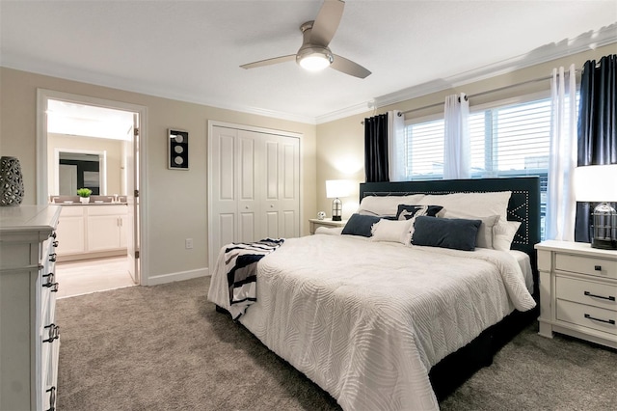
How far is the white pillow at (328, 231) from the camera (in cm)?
361.7
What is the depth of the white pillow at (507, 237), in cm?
256.6
